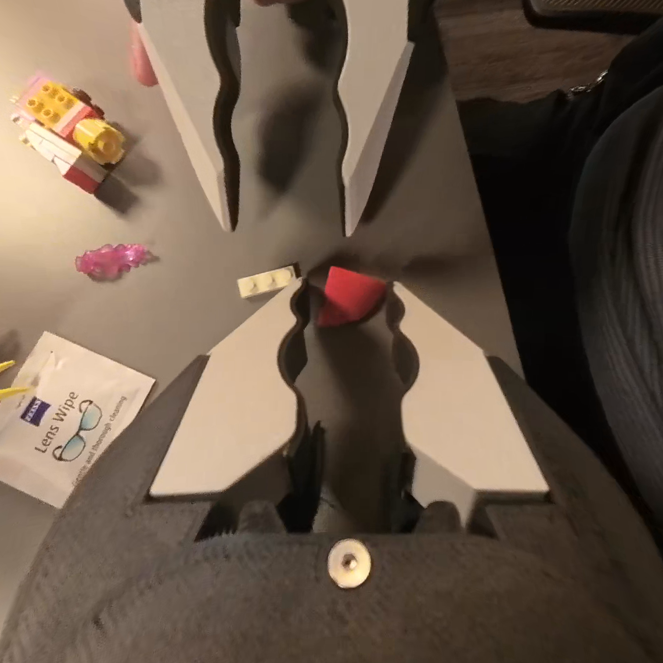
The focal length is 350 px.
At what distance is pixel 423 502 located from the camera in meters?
0.075

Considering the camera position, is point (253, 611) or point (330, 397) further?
point (330, 397)

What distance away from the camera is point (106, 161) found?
15.9 centimetres

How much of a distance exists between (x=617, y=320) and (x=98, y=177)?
26.0 centimetres

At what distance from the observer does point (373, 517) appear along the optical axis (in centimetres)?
14.0

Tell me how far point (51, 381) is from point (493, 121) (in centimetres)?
30.9

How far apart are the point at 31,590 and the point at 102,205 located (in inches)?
6.03

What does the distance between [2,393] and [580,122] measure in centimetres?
36.3

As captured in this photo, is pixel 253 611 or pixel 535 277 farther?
pixel 535 277

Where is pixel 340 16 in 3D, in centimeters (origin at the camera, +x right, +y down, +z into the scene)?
(0.4, -9.8, 10.8)

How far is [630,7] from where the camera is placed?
0.245 metres

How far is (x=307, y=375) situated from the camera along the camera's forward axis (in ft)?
0.490

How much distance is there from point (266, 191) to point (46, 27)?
135mm

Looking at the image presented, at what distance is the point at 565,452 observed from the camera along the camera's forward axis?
2.66 inches

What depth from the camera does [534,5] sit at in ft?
0.853

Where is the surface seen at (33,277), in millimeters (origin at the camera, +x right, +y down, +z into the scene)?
(-124, -23, 158)

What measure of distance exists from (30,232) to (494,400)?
195 mm

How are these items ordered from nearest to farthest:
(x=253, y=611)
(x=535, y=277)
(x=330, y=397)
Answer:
(x=253, y=611) < (x=330, y=397) < (x=535, y=277)

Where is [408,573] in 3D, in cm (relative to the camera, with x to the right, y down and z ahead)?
(1.1, 3.4, 4.9)

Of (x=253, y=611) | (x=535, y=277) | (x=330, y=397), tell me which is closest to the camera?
(x=253, y=611)

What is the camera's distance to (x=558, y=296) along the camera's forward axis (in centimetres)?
20.8

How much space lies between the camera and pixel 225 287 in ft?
0.510
